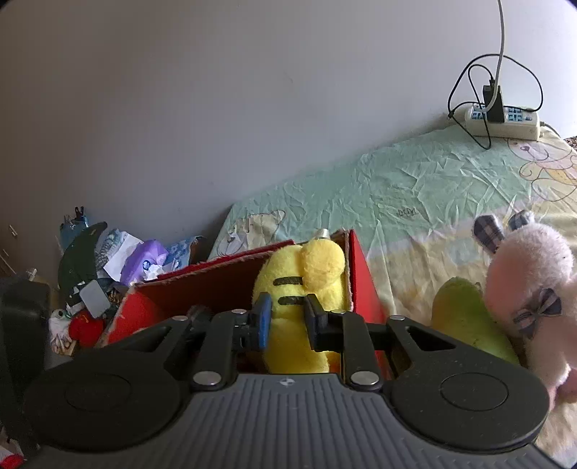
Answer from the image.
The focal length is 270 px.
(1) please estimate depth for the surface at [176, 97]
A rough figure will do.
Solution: Roughly 51 cm.
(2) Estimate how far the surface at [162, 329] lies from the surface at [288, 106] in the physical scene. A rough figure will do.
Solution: Roughly 53 cm.
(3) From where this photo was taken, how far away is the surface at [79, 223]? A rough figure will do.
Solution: Roughly 73 cm.
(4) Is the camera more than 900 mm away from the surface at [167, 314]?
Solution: No.
